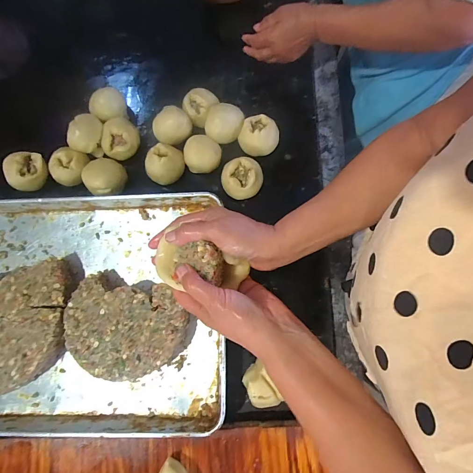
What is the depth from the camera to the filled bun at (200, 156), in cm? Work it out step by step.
Opposite edges: (202, 134), (202, 174)
True size across the line of sight ~ 7.8 cm
Apparent size = 174 - 134 = 40 px
Focal length ~ 310 px
Distance from the camera = focal length * true size / apparent size = 310 * 7.8 / 40 = 60.5 cm
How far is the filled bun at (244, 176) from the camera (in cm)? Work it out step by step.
Opposite edges: (242, 156), (242, 200)
True size across the line of sight ~ 8.4 cm
Apparent size = 200 - 156 = 44 px
Distance from the camera = focal length * true size / apparent size = 310 * 8.4 / 44 = 59.2 cm
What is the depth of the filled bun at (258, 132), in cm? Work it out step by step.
Opposite edges: (258, 114), (258, 156)
True size across the line of sight ~ 8.3 cm
Apparent size = 156 - 114 = 42 px
Distance from the camera = focal length * true size / apparent size = 310 * 8.3 / 42 = 61.3 cm
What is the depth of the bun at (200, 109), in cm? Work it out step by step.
Opposite edges: (213, 93), (193, 125)
True size across the line of sight ~ 7.6 cm
Apparent size = sqrt((213 - 193)**2 + (125 - 93)**2) = 38 px
Distance from the camera = focal length * true size / apparent size = 310 * 7.6 / 38 = 62.0 cm
